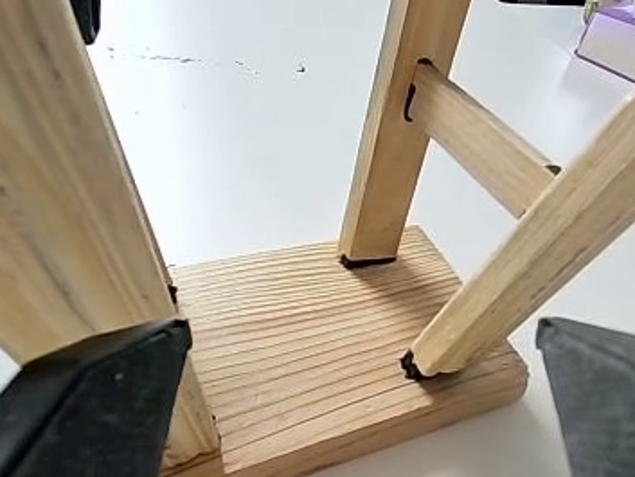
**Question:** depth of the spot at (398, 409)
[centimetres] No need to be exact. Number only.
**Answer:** 23

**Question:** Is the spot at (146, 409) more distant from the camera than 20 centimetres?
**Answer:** No

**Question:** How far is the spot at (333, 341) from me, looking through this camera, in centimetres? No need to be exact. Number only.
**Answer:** 26

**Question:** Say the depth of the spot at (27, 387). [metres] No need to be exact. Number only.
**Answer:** 0.07

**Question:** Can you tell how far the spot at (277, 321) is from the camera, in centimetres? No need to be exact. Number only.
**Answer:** 27

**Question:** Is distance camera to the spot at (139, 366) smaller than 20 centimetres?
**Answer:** Yes

